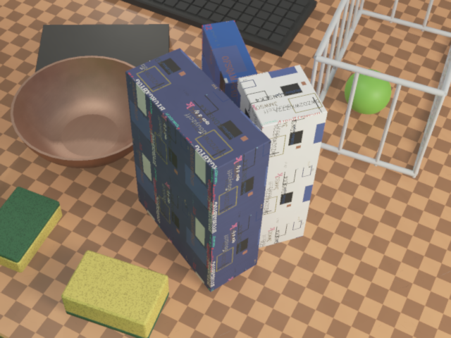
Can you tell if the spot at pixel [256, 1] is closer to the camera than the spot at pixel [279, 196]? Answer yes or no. No
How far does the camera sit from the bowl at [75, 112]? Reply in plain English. Maybe 949 millimetres.
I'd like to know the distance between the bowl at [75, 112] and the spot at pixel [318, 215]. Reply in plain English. Around 342 millimetres.
